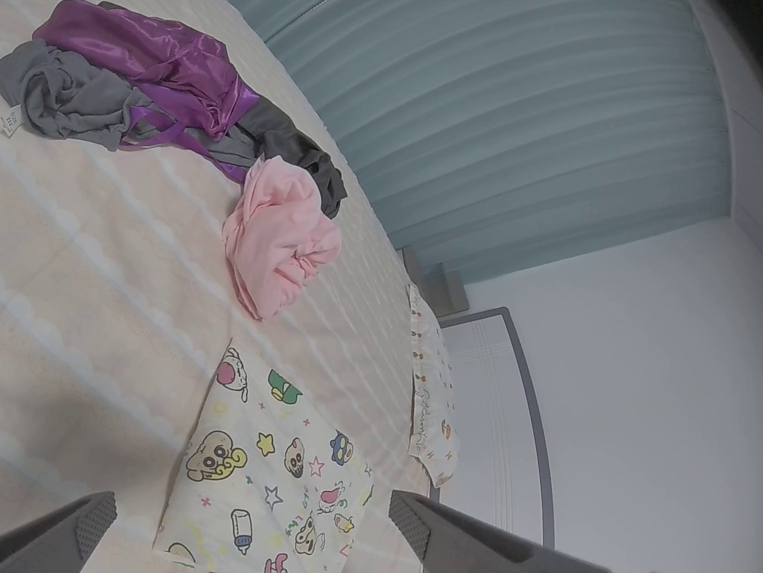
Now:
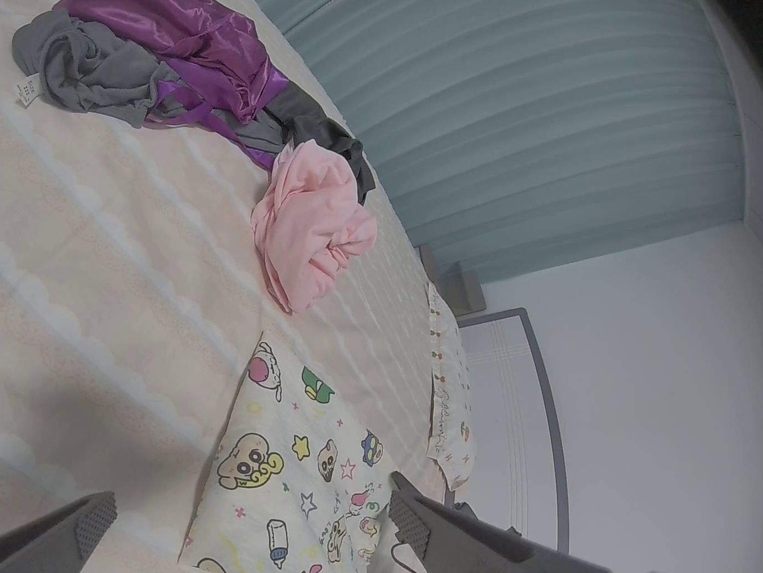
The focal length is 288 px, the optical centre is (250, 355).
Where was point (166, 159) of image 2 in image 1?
[141, 179]
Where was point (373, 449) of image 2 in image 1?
[343, 449]
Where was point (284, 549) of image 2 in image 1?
[249, 537]
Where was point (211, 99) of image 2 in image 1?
[183, 119]
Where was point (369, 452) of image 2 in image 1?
[339, 451]
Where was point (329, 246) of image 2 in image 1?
[295, 256]
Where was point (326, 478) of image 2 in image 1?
[295, 474]
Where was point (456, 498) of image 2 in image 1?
[440, 494]
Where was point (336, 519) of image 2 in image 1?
[308, 514]
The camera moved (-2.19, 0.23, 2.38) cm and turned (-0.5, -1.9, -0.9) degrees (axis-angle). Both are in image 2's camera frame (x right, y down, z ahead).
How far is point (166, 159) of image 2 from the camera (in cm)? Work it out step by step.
Match in image 1: (141, 179)
Lens distortion: too large to triangulate
Depth ≈ 23.7 cm
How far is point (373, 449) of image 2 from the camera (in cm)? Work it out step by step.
Match in image 1: (343, 449)
Lens distortion: too large to triangulate
Depth ≈ 31.9 cm
